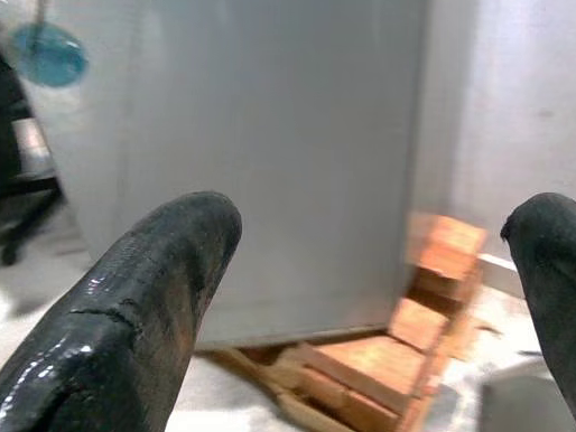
I'm about to grab the blue sticker at (50, 57). How wide is it? Round it. Say it as you would aloud.
Seven centimetres.
Depth reading at the blue sticker at (50, 57)? Round it. Say it as you would aloud.
Forty-seven centimetres.
